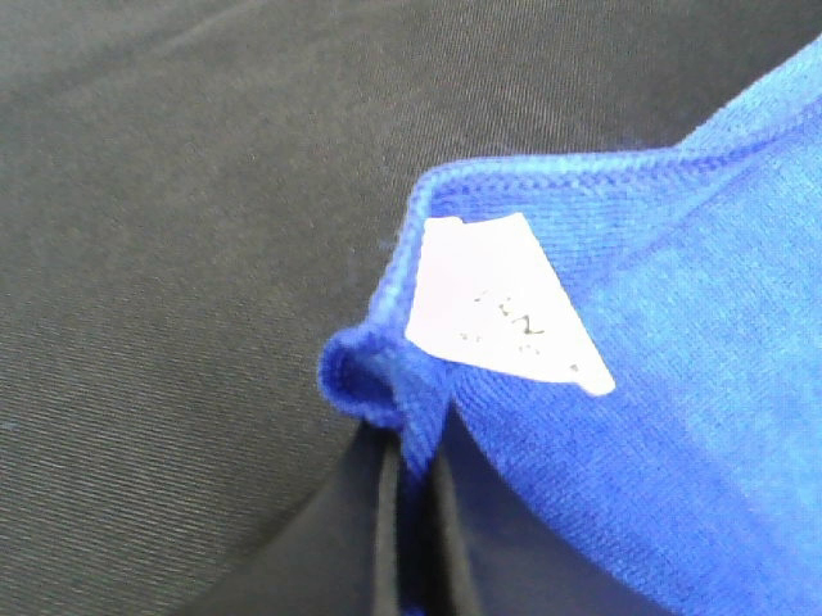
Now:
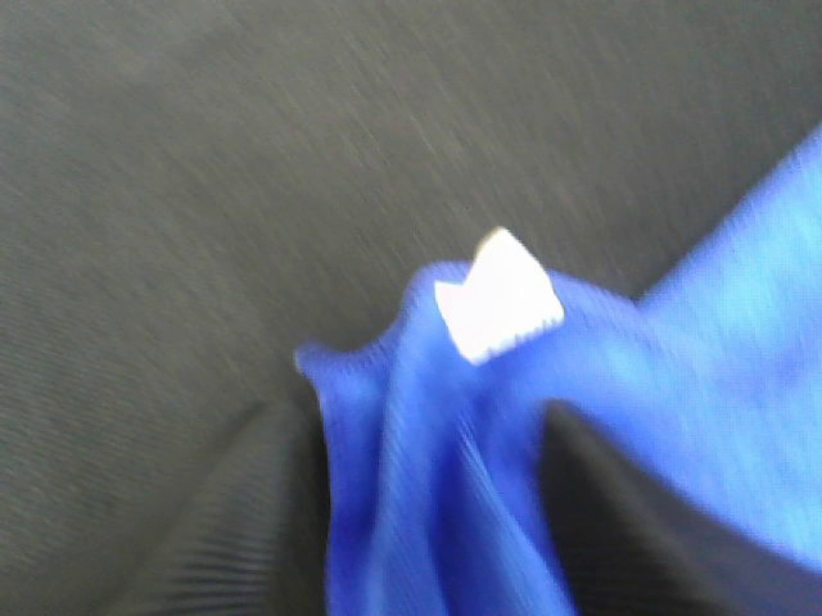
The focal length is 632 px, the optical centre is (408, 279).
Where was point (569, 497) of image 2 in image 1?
on the gripper
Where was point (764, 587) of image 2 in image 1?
on the gripper
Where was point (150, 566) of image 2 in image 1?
on the gripper
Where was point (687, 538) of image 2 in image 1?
on the gripper
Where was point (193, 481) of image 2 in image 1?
on the gripper
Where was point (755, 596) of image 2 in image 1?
on the gripper
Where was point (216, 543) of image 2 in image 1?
on the gripper
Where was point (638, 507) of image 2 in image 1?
on the gripper
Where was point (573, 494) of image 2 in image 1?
on the gripper
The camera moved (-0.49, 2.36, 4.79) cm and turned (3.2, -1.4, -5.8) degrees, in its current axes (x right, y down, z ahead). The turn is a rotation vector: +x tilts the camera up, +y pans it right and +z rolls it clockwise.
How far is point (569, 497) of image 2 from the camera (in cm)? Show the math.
Same point in image 1: it moves with the camera, so can't triangulate
Depth: about 11.1 cm
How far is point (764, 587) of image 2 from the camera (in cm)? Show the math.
Same point in image 1: it moves with the camera, so can't triangulate
Depth: about 6.4 cm
